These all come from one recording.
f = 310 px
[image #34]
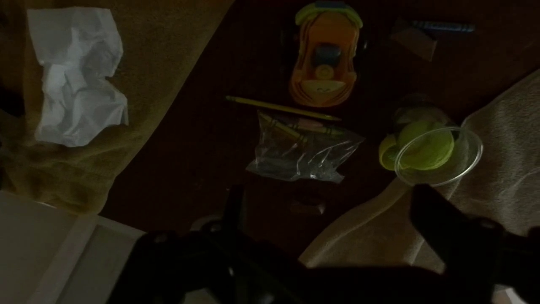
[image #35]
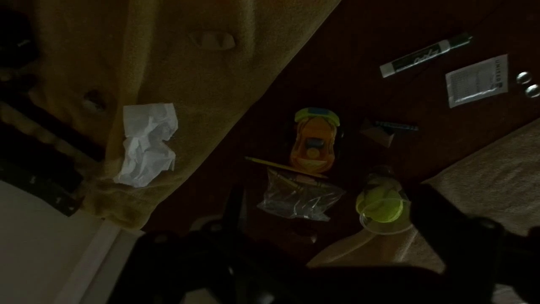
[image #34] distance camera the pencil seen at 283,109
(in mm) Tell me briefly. Roughly 440mm.
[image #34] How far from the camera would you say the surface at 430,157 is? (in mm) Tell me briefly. Around 361mm.
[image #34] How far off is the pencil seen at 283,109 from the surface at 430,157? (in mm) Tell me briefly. Around 199mm, point to point.
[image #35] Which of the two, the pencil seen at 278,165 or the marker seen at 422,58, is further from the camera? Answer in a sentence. It's the pencil.
